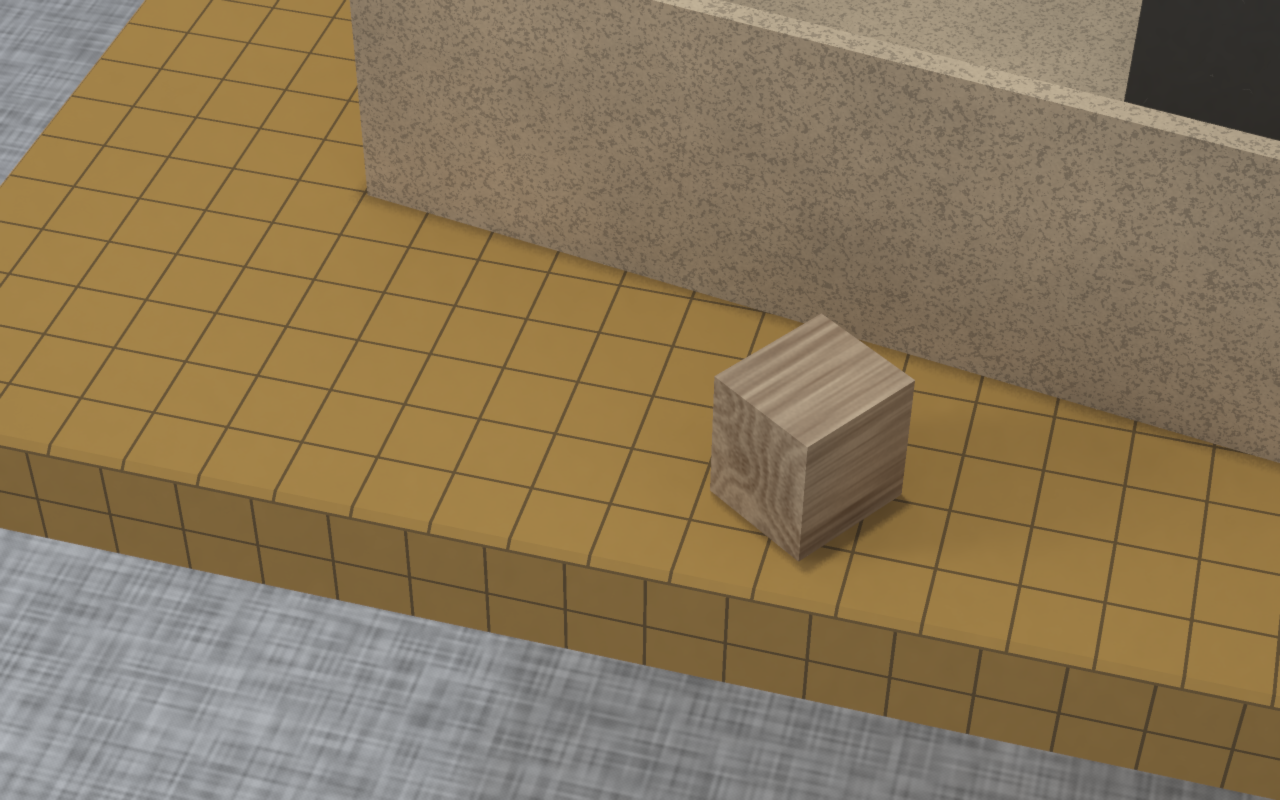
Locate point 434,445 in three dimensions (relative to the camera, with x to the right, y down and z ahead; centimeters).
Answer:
(-4.4, 1.0, 49.0)

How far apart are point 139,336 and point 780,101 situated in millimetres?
152

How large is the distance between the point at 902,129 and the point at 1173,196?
57 millimetres

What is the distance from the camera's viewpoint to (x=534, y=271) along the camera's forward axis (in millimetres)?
533

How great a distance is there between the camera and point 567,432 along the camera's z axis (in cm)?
49.4

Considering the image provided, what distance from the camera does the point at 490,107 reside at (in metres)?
0.519

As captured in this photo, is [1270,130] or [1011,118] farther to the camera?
[1270,130]

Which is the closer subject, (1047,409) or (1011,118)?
(1011,118)

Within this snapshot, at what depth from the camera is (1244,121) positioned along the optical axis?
560 millimetres

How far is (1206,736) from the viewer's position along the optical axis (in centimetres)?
45.2

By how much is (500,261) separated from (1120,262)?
0.145 meters

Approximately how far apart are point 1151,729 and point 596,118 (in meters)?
0.176

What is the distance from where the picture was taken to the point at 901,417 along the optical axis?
0.463 meters

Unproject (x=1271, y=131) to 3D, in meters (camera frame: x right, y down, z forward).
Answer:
(0.153, -0.065, 0.559)

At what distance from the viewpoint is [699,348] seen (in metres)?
0.514

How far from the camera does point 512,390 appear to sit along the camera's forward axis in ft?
1.651

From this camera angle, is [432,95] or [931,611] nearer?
[931,611]
